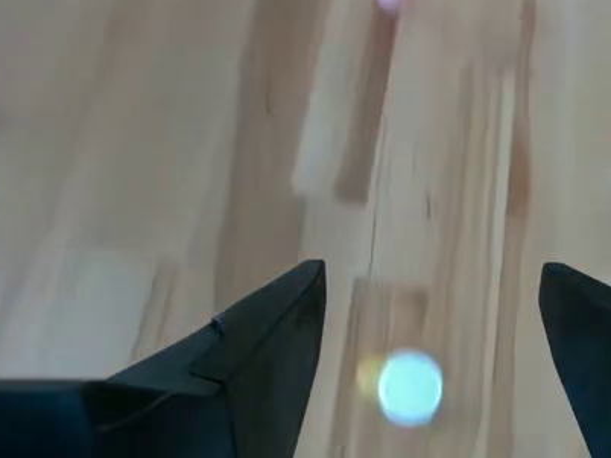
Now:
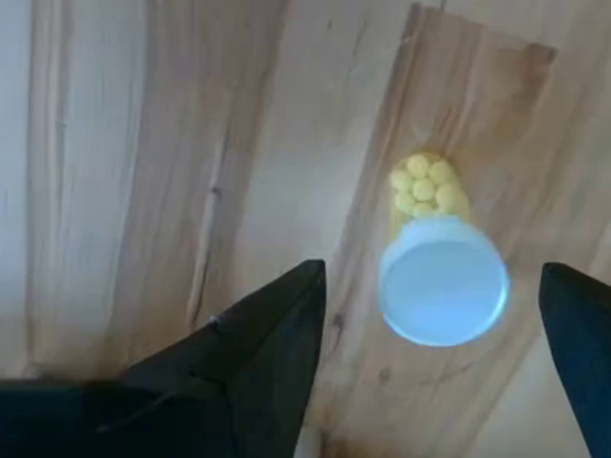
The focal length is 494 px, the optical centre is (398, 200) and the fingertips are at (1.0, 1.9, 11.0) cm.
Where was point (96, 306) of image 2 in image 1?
out of view
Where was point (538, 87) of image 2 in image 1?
[425, 312]
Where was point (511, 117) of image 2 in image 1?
[415, 330]
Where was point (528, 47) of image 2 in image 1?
[415, 293]
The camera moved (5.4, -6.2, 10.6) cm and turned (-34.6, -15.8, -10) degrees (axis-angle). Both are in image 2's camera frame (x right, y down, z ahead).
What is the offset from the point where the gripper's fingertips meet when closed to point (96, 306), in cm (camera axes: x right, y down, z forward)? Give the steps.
Match in image 1: out of view, so can't triangulate
Depth by eye ≈ 19.0 cm
Right of the camera = (x − centre x) × depth / focal length = (96 − 398) × 19.0 / 494 = -11.6 cm
Down from the camera = (y − centre y) × depth / focal length = (306 − 200) × 19.0 / 494 = 4.1 cm
Offset = (right, down, depth) − fingertips = (-11.6, 4.1, 19.0) − (1.0, 1.9, 11.0) = (-12.6, 2.2, 8.0) cm
Between the fingers? no
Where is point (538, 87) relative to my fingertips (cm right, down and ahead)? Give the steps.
Match in image 1: (425, 312)
Lens distortion: small
Corrected for the turn = (425, 312) rotated by (34.6, 15.8, 10) degrees = (582, 16)
Parallax in y = 16 − 87 = -71 px
Pixels from centre = 16 − 200 = -184 px
Depth = (focal length × move down − pixels from centre × move ahead) / parallax = (494 × (-6.2) − (-184) × 10.6) / (-71) = (-3062.8 − (-1950.4)) / (-71) = -1112.4 / (-71) = 15.7 cm
Right of the camera = (x − centre x) × depth / focal length = (538 − 398) × 15.7 / 494 = 4.4 cm
Down from the camera = (y − centre y) × depth / focal length = (87 − 200) × 15.7 / 494 = -3.6 cm
Offset = (right, down, depth) − fingertips = (4.4, -3.6, 15.7) − (1.0, 1.9, 11.0) = (3.4, -5.5, 4.7) cm
Between the fingers? no
